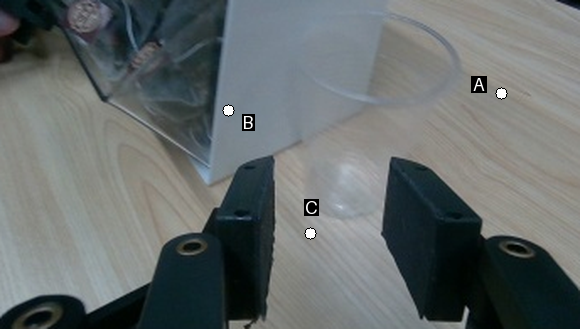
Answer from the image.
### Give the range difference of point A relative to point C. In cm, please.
9.2

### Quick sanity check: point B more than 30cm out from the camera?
No.

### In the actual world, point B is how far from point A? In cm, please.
22.9

